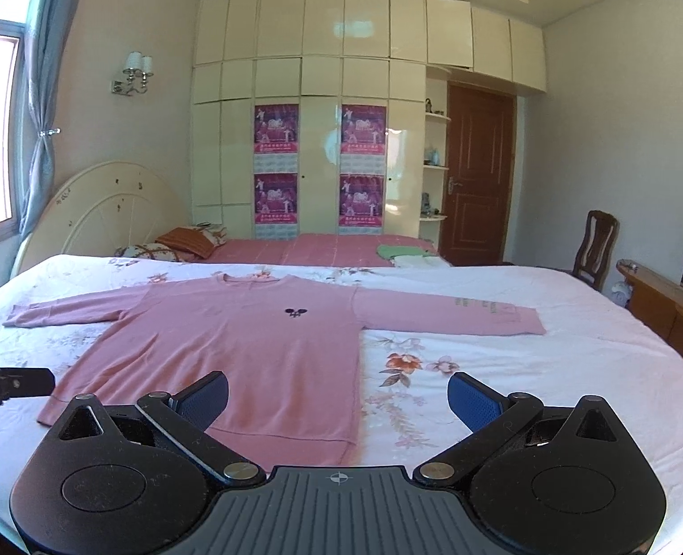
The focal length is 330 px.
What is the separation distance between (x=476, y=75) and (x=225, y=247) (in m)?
2.583

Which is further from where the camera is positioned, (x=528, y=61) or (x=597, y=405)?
(x=528, y=61)

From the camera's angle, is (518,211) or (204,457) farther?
(518,211)

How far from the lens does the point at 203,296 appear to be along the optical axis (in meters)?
0.662

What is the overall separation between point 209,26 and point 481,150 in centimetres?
278.3

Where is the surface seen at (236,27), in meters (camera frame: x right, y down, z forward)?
(-0.874, -2.125, 2.143)

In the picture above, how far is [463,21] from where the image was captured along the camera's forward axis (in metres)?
2.102

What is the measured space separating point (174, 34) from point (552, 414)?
2.963 metres

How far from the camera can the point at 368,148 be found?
2.555 meters

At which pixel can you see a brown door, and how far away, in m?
(478,181), 3.043 m

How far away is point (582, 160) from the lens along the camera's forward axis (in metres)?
2.133

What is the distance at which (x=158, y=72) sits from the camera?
1808 mm

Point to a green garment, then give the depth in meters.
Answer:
[402, 251], 2.000 meters

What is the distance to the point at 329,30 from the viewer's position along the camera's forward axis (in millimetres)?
2192

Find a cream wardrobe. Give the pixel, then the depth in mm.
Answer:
[322,132], 2506 mm

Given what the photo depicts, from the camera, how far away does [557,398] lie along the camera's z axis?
0.349 meters

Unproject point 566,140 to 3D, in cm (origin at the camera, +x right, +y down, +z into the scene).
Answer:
(198.9, -124.5, 230.2)

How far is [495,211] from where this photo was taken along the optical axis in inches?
123.75

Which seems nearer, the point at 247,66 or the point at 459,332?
the point at 459,332

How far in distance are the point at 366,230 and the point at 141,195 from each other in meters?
1.759
